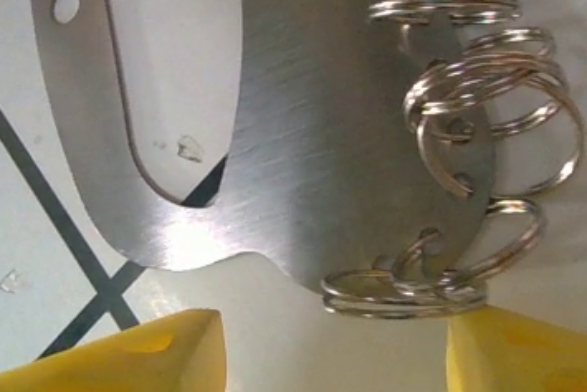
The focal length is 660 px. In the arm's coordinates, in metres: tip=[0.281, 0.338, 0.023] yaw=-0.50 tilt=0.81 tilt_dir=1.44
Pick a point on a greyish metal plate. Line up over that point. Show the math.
Greyish metal plate: pixel (328, 189)
Spot straight below the gripper: (361, 336)
Offset right in the picture ≈ -0.005 m
Offset up in the picture ≈ 0.024 m
Picture right, in the arm's axes = (cos(yaw), sin(yaw)) = (cos(-0.50), sin(-0.50)) = (0.878, -0.479)
Picture up, in the arm's axes = (-sin(yaw), cos(yaw)) = (0.479, 0.878)
Move = offset right × picture right + offset up × picture up = -0.005 × (0.878, -0.479) + 0.024 × (0.479, 0.878) = (0.007, 0.023) m
Goal = tip + move = (0.281, 0.338) + (0.007, 0.023) = (0.288, 0.361) m
Distance to move = √(0.007² + 0.023²) = 0.024 m
Lined up to begin with (within 0.02 m)? 0.024 ≥ 0.02, so no
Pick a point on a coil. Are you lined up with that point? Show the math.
Coil: pixel (505, 62)
Spot straight below the gripper: (361, 336)
Offset right in the picture ≈ 0.026 m
Offset up in the picture ≈ 0.042 m
Picture right, in the arm's axes = (cos(yaw), sin(yaw)) = (cos(-0.50), sin(-0.50)) = (0.878, -0.479)
Picture up, in the arm's axes = (-sin(yaw), cos(yaw)) = (0.479, 0.878)
Move = offset right × picture right + offset up × picture up = 0.026 × (0.878, -0.479) + 0.042 × (0.479, 0.878) = (0.043, 0.024) m
Goal = tip + move = (0.281, 0.338) + (0.043, 0.024) = (0.324, 0.362) m
Distance to move = √(0.043² + 0.024²) = 0.049 m
Lined up (within 0.02 m)? 0.049 ≥ 0.02, so no
